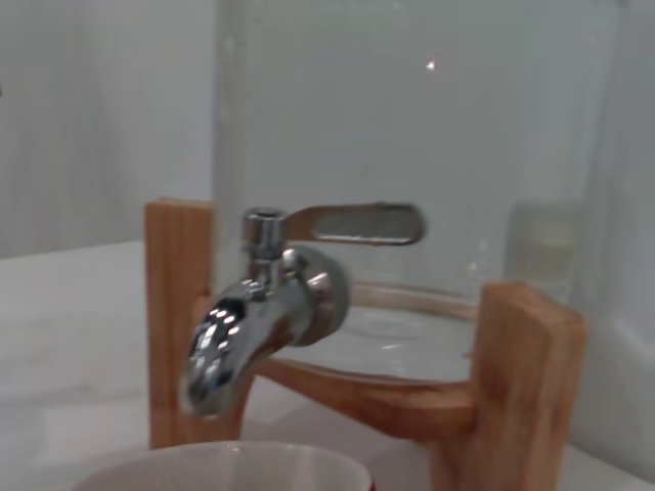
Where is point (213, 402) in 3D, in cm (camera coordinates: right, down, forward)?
(-3.4, 4.3, 17.2)

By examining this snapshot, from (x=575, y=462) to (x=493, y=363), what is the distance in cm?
20.4

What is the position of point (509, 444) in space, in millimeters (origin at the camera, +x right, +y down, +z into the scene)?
(54, 61, 195)

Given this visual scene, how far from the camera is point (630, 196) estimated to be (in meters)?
0.331

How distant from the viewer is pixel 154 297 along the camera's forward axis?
28.6cm

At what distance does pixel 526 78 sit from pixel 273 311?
12.1cm

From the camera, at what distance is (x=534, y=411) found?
0.604ft

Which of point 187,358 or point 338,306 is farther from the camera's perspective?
point 338,306

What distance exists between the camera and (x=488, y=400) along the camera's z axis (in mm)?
201

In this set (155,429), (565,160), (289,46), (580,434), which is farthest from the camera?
(580,434)

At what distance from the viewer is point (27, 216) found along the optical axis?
979 mm

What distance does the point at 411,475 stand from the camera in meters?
0.339

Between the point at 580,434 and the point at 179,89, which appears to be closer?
the point at 580,434

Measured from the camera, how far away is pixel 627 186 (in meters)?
0.332

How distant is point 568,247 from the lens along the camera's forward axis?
1.156ft

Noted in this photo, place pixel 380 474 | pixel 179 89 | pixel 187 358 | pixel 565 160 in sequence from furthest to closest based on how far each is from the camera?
1. pixel 179 89
2. pixel 380 474
3. pixel 565 160
4. pixel 187 358

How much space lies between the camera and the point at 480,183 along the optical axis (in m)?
0.225

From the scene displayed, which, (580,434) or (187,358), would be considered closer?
(187,358)

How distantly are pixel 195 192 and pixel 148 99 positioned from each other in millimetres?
127

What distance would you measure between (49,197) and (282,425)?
2.267 feet

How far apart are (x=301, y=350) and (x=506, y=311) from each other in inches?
2.95

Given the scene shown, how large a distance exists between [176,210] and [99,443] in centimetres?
15.4

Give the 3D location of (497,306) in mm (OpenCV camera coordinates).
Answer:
(51, 18, 193)
